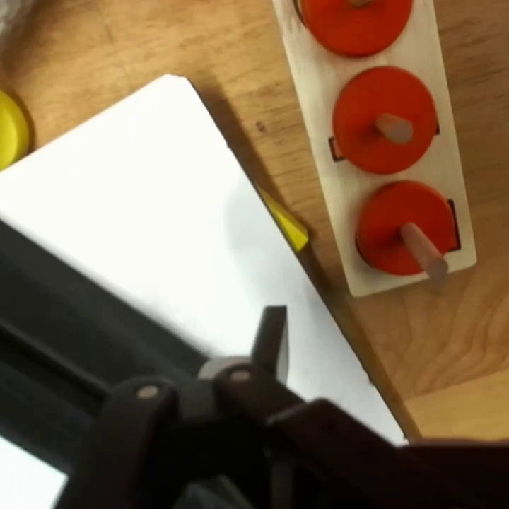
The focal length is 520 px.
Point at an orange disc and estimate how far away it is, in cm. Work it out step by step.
Pixel: (386, 230)
Edges: (356, 237), (454, 219)
Size in pixels = √((454 − 356)² + (237 − 219)²) = 100 px
Actual size ≈ 3.9 cm
Distance from the camera = focal length × actual size ÷ size in pixels = 520 × 3.9 ÷ 100 = 20.3 cm
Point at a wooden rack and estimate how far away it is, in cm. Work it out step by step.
Pixel: (367, 283)
Edges: (311, 150), (451, 113)
Size in pixels = √((451 − 311)² + (150 − 113)²) = 145 px
Actual size ≈ 5.3 cm
Distance from the camera = focal length × actual size ÷ size in pixels = 520 × 5.3 ÷ 145 = 19.0 cm
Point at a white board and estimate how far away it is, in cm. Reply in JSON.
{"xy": [172, 233], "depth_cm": 18.7}
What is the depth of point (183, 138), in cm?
17.5
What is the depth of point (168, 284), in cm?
19.4
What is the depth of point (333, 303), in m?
0.226
